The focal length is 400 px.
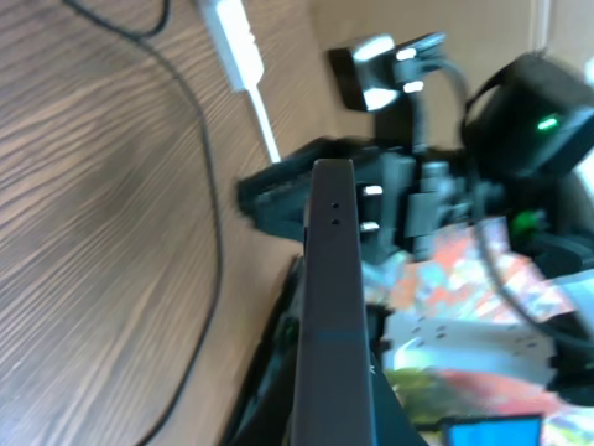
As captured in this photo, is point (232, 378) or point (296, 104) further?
point (296, 104)

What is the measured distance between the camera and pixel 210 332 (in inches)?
17.95

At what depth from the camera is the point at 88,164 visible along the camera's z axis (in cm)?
32.6

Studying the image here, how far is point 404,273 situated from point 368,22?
720 mm

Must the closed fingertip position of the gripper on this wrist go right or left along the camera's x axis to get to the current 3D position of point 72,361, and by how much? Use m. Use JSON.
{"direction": "left", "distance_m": 0.169}

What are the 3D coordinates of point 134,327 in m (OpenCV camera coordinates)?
(-0.138, 0.089, 0.358)

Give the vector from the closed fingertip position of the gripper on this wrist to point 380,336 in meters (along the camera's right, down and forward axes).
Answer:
(0.092, 0.102, 0.380)

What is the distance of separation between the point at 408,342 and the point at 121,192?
34.4 centimetres

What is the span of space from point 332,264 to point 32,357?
27.5 centimetres

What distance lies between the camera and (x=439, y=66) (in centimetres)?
24.2

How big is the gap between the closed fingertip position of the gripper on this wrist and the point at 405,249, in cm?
15.5

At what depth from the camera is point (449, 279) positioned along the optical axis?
3.829 ft

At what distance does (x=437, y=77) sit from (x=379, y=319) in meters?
0.548

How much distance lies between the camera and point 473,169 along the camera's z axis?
26.6cm

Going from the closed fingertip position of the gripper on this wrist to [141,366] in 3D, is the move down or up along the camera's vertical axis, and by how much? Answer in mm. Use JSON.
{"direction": "down", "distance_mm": 90}

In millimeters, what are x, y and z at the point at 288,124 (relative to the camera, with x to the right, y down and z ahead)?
(-12, -165, 682)

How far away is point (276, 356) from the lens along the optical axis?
53.0 cm

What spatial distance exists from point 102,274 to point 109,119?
0.414ft

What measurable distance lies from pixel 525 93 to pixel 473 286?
1.044 m

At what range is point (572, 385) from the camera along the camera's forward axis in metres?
0.404

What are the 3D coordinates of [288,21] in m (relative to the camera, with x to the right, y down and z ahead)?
(-0.013, -0.352, 0.708)

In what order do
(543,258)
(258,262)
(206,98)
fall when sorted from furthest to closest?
1. (258,262)
2. (206,98)
3. (543,258)

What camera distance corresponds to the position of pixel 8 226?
27.0 cm

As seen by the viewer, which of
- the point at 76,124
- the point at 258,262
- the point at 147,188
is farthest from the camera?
the point at 258,262

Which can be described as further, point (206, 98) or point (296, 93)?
point (296, 93)

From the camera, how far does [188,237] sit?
431mm

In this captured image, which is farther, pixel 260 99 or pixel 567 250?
pixel 260 99
